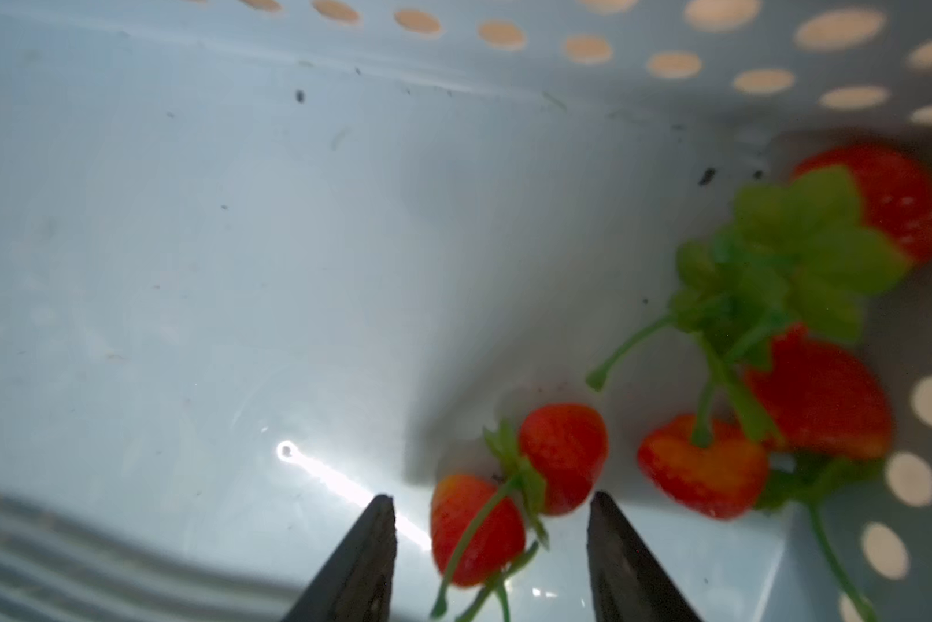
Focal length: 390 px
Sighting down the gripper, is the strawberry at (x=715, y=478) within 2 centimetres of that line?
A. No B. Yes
A
